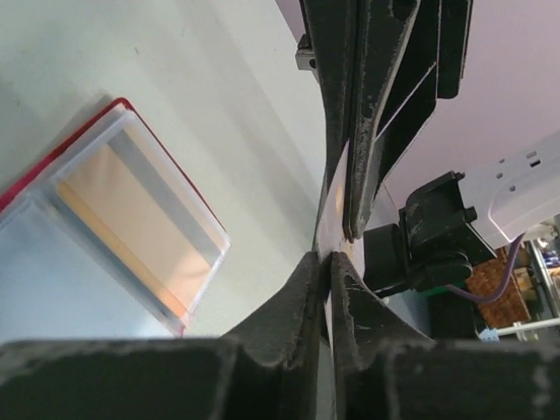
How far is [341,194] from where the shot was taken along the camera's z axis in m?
0.153

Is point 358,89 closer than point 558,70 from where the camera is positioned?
Yes

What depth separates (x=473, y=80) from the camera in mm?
614

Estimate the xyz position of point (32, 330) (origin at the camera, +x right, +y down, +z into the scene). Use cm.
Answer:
(-8.6, 4.2, 16.2)

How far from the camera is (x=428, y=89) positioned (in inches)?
7.30

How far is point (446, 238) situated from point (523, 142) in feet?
1.324

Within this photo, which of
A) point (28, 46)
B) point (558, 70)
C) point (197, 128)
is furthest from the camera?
point (558, 70)

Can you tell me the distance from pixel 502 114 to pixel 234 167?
49.8 cm

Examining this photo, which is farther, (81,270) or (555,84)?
(555,84)

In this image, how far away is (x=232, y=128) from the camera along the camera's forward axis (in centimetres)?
34.9

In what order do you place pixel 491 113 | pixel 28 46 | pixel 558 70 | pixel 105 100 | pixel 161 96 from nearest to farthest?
pixel 28 46 < pixel 105 100 < pixel 161 96 < pixel 558 70 < pixel 491 113

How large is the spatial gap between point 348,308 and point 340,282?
0.018m

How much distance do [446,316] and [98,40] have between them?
2.237 ft

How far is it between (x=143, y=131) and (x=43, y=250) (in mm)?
79

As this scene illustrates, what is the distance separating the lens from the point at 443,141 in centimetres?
68.9

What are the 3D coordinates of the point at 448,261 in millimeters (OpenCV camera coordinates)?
(149, 45, 371)

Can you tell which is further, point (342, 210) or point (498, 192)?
point (498, 192)

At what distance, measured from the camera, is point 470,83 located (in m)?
0.618

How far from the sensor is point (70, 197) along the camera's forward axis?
18.9 centimetres

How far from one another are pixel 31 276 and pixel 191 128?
6.13 inches

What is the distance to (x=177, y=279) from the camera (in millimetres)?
226

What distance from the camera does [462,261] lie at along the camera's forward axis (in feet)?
1.204

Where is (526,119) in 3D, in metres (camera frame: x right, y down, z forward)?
(0.380, -0.141, 0.633)
